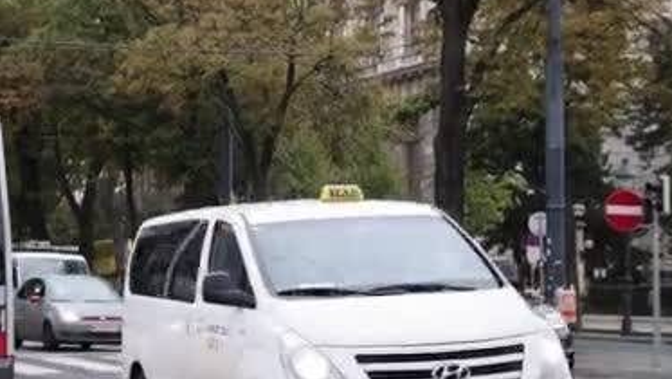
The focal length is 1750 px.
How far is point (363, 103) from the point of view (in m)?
49.2

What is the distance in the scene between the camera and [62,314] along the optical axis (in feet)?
102

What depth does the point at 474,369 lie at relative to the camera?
33.3 feet

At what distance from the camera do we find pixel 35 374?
24351 mm

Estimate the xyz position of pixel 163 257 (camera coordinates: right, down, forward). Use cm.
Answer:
(-133, 52, 1336)

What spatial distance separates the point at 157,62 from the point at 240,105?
341 centimetres

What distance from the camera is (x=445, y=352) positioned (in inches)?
398

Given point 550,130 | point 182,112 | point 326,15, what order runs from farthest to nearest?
1. point 182,112
2. point 326,15
3. point 550,130

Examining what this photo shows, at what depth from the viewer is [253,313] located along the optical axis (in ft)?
36.2

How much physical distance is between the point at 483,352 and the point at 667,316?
179 ft

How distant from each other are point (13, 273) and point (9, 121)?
144ft

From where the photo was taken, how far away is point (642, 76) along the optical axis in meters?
36.6

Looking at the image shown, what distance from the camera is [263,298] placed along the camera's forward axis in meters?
11.0

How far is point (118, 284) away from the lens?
58836 mm

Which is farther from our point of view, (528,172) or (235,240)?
(528,172)

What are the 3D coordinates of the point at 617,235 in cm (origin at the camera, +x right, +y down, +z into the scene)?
(1253, 204, 7860)

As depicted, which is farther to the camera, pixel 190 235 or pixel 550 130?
pixel 550 130

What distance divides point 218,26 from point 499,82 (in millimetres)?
9407

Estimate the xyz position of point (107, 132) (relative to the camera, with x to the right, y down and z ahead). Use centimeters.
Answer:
(-725, -180, 5505)

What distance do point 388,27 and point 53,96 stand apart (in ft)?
38.2

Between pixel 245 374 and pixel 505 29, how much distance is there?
26069 mm

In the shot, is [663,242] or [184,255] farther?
[663,242]

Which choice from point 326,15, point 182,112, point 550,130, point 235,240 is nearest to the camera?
point 235,240
